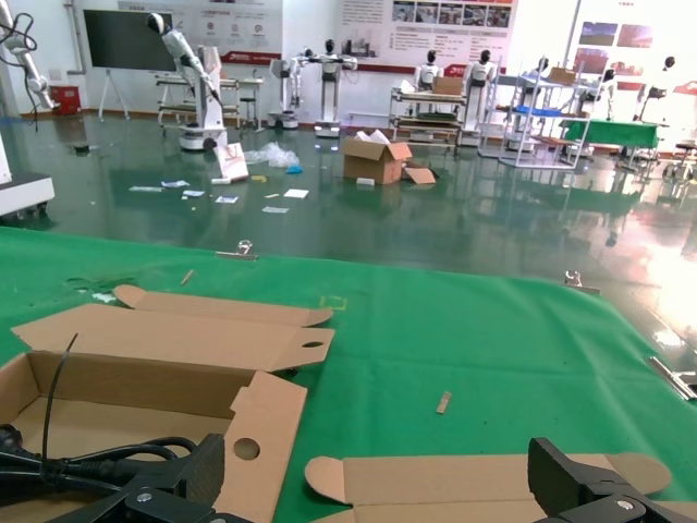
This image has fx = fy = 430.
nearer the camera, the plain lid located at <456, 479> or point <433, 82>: the plain lid located at <456, 479>
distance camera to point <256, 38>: 5.46 meters
